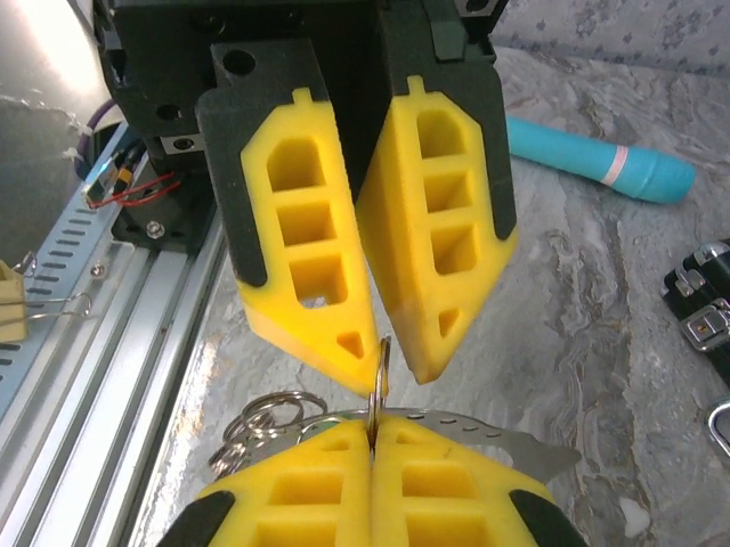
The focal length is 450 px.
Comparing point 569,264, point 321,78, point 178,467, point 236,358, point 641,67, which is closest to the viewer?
point 321,78

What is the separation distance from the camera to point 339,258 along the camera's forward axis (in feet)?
0.298

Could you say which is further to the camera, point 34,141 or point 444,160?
point 34,141

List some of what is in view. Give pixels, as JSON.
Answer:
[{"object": "silvery metal keyring", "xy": [380, 385]}]

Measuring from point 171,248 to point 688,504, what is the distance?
0.396 m

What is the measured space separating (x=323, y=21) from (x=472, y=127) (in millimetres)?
39

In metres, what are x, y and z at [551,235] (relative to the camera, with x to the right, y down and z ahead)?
(0.163, -0.034, 0.391)

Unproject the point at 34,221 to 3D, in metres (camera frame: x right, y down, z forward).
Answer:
(-0.265, -0.042, 0.352)

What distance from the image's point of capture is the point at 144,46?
0.089 m

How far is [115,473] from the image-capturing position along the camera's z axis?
26.0 cm

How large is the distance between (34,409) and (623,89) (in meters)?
0.653

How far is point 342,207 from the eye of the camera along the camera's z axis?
90mm

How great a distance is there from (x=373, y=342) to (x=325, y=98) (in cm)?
5.1

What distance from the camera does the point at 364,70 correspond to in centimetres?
10.9

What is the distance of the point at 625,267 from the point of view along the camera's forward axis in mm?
379

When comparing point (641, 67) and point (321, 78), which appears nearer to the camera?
point (321, 78)

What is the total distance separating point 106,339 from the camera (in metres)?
0.304

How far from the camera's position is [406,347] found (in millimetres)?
110
